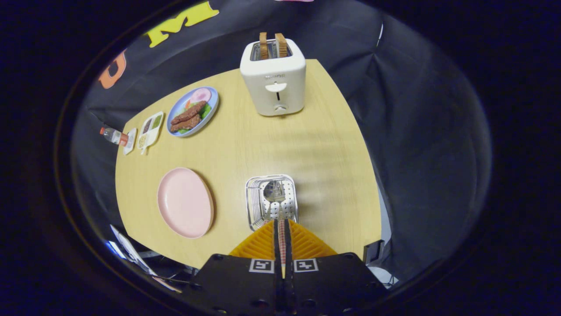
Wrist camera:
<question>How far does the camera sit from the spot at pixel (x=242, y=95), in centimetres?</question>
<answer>around 38 cm</answer>
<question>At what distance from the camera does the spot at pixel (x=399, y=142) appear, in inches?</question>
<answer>around 22 in</answer>
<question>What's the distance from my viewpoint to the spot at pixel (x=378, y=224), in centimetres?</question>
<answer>around 25 cm</answer>
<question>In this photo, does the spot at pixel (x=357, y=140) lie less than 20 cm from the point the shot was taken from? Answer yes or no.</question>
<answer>no</answer>
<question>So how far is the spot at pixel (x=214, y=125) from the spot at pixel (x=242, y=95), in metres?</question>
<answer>around 0.14 m</answer>
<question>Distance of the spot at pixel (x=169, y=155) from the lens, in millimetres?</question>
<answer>around 332 mm</answer>
